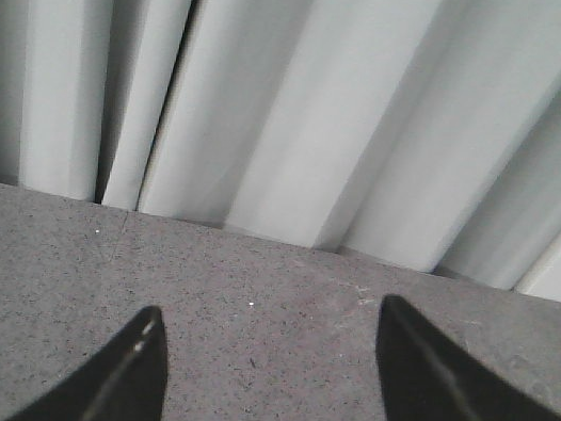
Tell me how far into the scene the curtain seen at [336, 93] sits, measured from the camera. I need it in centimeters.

57.7 cm

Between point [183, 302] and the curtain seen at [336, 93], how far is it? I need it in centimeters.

28.2 cm

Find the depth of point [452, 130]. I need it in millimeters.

618 mm

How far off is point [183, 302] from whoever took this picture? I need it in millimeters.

568 mm

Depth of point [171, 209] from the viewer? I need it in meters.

0.659 m

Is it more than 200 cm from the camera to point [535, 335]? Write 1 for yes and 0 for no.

0

